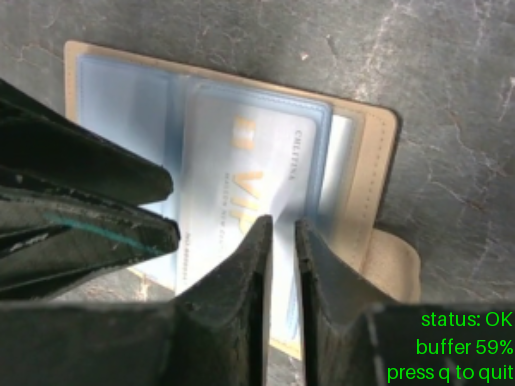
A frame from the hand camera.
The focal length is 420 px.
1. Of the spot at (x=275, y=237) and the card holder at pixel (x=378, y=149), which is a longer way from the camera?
The spot at (x=275, y=237)
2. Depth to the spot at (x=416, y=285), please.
141 mm
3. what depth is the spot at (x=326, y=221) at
149 mm
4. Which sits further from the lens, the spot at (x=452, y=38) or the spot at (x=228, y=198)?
The spot at (x=228, y=198)
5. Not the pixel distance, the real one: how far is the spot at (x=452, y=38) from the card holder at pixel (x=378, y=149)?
40 mm
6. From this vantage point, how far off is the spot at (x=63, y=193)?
130 mm
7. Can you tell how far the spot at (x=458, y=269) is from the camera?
132 mm
